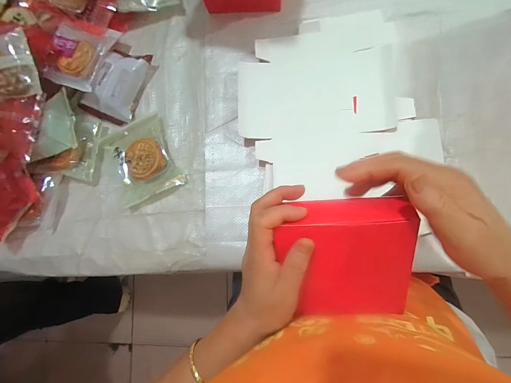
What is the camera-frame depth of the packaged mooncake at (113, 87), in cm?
47.6
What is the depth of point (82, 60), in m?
0.453
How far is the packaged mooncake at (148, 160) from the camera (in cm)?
45.7
